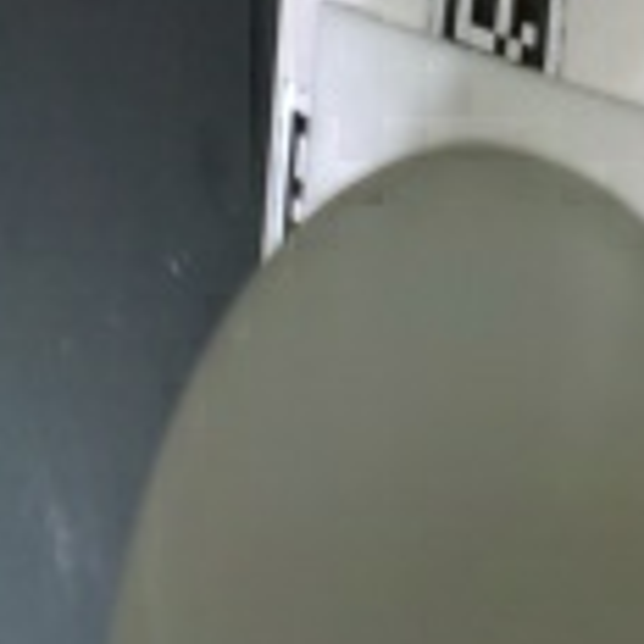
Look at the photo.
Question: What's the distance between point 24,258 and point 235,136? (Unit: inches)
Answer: That's roughly 2.0 inches.

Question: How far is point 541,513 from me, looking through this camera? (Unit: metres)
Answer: The camera is 0.069 metres from point 541,513.

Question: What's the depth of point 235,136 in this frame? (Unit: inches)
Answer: Depth: 7.7 inches.

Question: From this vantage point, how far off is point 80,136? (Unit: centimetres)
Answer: About 20.1 centimetres.

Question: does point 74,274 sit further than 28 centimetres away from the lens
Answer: Nope.

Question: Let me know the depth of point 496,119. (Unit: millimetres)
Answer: 126 millimetres from the camera.

